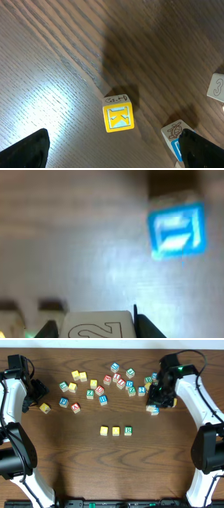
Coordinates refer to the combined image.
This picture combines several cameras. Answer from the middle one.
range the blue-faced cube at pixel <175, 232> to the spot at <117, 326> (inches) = 2.7
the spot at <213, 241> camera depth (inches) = 6.5
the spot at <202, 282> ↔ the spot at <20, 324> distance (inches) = 7.2
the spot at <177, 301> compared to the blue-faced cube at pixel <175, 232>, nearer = blue-faced cube at pixel <175, 232>
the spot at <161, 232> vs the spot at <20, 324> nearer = spot at <161, 232>
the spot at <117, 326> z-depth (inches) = 3.6
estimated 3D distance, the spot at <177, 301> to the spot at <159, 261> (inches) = 1.6
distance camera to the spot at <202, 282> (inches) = 7.1
